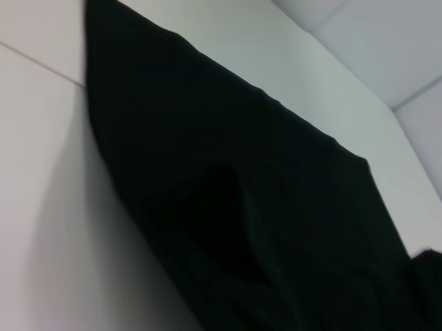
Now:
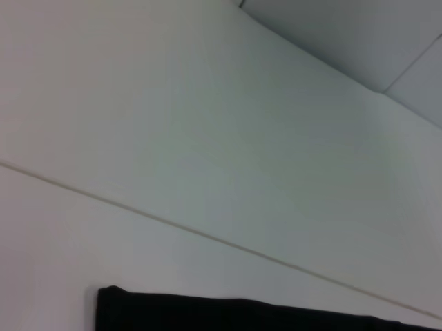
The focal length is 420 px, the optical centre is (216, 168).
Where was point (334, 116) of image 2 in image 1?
[265, 40]
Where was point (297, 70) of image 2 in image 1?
out of view
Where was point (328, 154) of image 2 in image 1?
[257, 72]
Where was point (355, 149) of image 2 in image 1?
[280, 74]
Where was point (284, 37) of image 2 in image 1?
out of view
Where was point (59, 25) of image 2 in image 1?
out of view
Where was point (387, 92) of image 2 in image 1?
[311, 31]
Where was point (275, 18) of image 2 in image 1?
out of view
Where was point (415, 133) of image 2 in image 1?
[331, 72]
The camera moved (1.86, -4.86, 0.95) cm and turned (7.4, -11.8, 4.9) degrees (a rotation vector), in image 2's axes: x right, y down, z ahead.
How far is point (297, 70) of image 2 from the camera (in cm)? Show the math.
Match in image 1: out of view, so can't triangulate
Depth: about 72.9 cm
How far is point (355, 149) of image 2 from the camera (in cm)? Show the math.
Match in image 1: (280, 74)
Lens distortion: small
With the camera's turn undone = (280, 74) rotated by (-7.4, 11.8, -4.9) degrees = (364, 117)
Shift in y = 117 - 149 = -32 px
Pixels from centre = 117 - 168 = -51 px
Depth = (focal length * move down - pixels from centre * move ahead) / shift = (420 * (-4.86) - (-51) * 0.95) / (-32) = (-2041.2 - (-48.45)) / (-32) = -1992.75 / (-32) = 62.3 cm
